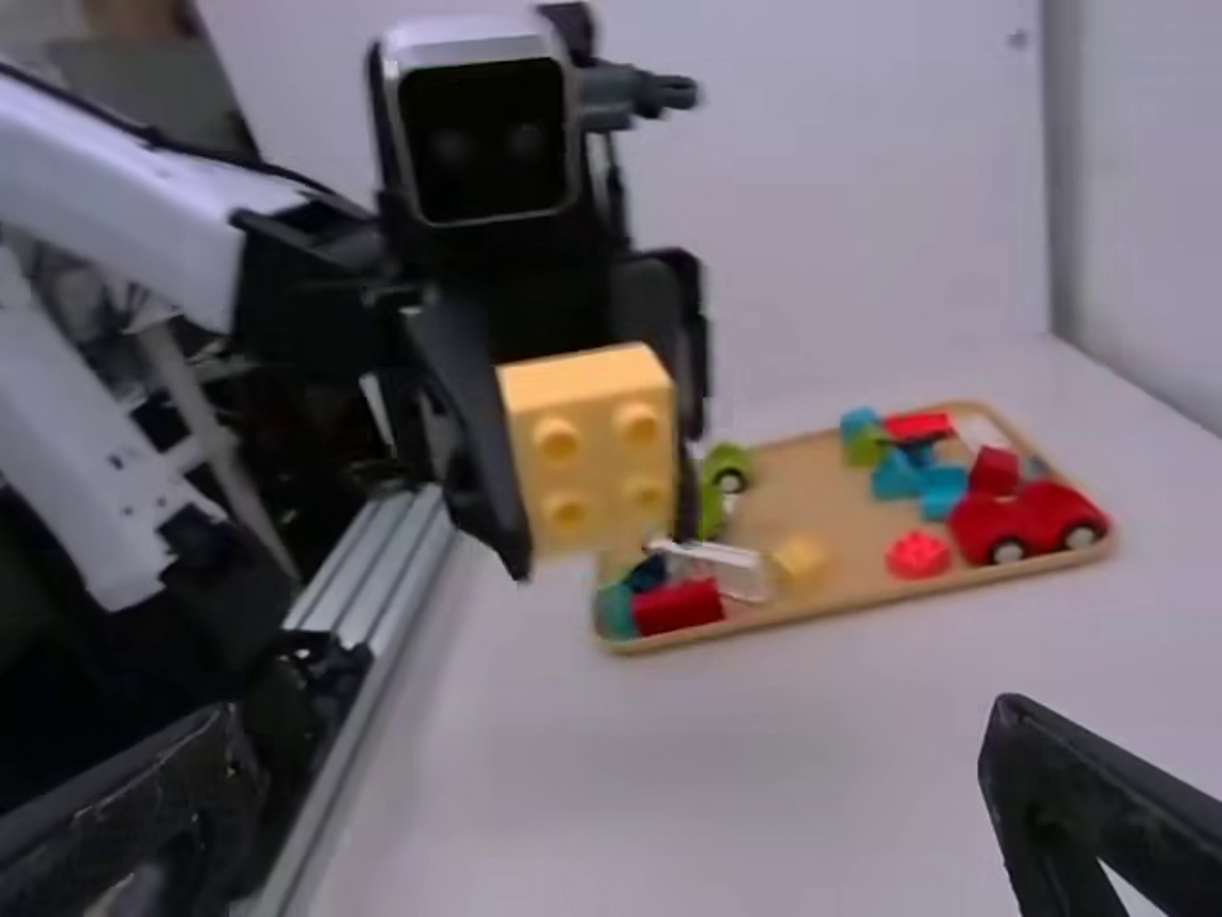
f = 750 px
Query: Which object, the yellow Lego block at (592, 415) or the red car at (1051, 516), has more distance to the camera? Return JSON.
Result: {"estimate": "red car"}
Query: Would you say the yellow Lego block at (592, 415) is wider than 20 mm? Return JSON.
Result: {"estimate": true}
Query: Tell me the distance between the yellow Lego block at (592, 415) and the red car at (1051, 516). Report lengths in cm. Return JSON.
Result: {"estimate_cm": 48.2}
